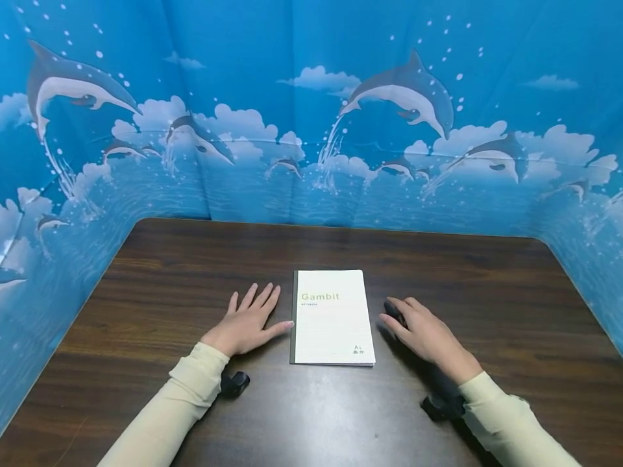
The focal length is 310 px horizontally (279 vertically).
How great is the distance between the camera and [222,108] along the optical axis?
534mm

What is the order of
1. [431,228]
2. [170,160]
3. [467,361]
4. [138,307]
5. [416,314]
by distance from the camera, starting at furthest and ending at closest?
[431,228]
[170,160]
[138,307]
[416,314]
[467,361]

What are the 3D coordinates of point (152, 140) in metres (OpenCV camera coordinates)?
(-0.331, -0.217, 0.623)

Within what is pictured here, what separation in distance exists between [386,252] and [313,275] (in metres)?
0.18

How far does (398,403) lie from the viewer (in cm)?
48.8

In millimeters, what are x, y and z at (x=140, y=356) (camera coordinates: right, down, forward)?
(-300, 241, 523)

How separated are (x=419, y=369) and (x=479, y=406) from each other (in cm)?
12.5

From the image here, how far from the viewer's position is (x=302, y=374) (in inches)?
20.31

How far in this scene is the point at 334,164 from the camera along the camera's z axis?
0.64 m

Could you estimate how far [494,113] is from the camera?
0.53 metres

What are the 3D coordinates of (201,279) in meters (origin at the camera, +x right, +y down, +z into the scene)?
(-0.231, 0.108, 0.632)

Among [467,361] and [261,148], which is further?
[261,148]

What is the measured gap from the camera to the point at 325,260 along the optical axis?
2.226 feet

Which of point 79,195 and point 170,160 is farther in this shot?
point 170,160

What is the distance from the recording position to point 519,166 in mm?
608

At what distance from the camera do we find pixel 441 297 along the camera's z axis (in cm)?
62.6

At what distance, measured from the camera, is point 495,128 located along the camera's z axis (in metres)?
0.55

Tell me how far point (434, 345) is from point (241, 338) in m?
0.29

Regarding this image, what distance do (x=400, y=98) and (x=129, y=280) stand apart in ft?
2.12

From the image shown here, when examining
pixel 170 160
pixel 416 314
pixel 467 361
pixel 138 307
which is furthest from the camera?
pixel 170 160

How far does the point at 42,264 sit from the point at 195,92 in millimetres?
403

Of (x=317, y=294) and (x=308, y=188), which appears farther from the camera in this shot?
(x=308, y=188)

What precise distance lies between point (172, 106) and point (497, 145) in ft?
1.98
